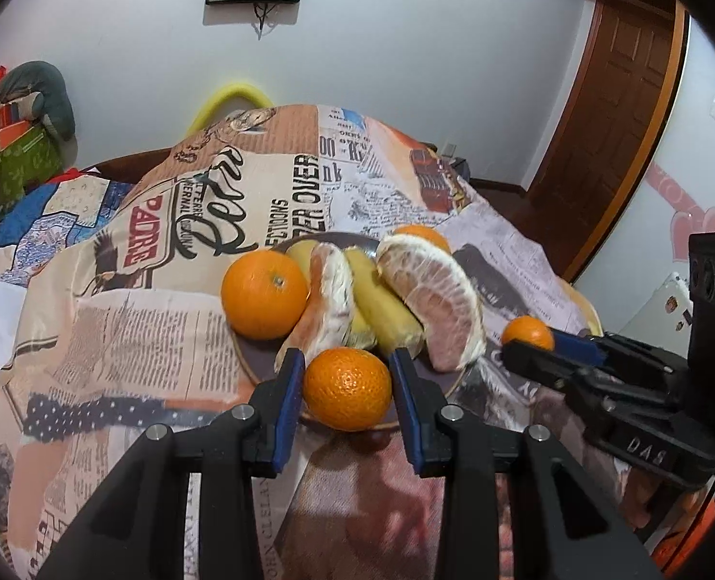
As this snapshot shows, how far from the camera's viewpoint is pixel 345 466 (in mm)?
162

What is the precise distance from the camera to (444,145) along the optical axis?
1633 mm

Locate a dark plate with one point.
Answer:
(252, 371)

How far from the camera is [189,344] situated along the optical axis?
0.620 ft

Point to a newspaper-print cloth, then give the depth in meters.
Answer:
[155,336], 0.181 meters

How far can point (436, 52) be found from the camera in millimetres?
1134

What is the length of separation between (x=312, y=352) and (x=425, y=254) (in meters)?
0.107

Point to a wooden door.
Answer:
(609, 115)

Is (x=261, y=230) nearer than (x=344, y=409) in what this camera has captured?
No

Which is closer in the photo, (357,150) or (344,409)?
(344,409)

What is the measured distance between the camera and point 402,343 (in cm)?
20.2

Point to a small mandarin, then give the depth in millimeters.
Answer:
[347, 389], 100 millimeters

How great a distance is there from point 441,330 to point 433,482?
109 millimetres

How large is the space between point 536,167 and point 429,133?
1.048 meters

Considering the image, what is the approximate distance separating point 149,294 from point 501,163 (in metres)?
2.279

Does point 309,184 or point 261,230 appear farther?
point 309,184

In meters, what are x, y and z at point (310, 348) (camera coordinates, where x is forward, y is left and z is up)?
(0.175, 0.028, -0.035)

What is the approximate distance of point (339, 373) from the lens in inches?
4.06

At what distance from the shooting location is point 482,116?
1514mm

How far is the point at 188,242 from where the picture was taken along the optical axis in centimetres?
26.2

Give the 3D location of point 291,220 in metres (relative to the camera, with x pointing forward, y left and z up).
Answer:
(0.347, 0.080, 0.084)
